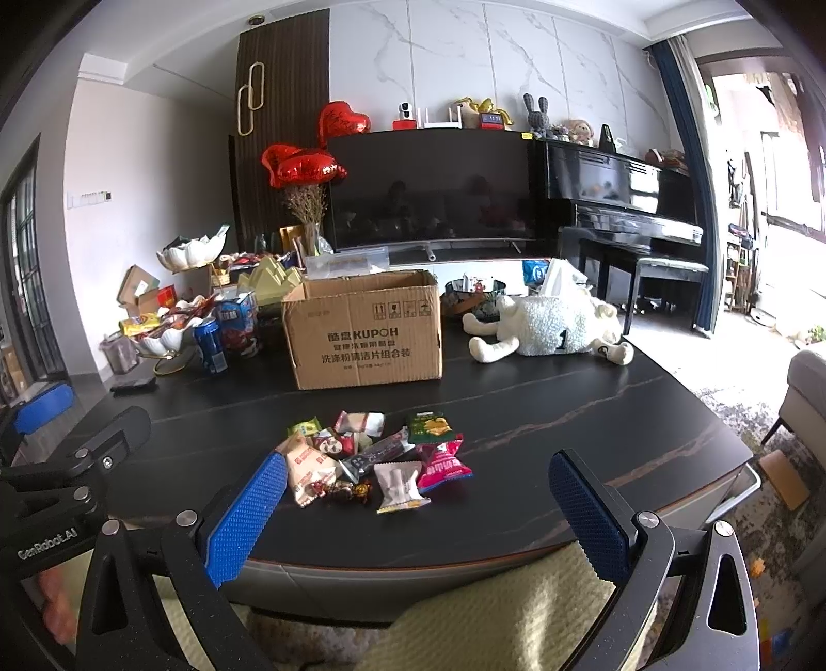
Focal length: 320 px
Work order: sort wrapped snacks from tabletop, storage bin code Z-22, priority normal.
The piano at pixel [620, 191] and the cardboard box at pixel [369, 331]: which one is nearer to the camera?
the cardboard box
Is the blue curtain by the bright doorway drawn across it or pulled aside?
The curtain is pulled aside.
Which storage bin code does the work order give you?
Bin code Z-22
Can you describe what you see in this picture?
A living room with a dark table holding a pile of wrapped snacks, a cardboard box and a white plush tissue holder, with a TV and a black piano behind and your two gripper jaws in front.
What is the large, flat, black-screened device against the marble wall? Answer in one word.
Television
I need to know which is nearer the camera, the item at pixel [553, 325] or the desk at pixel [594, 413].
the desk
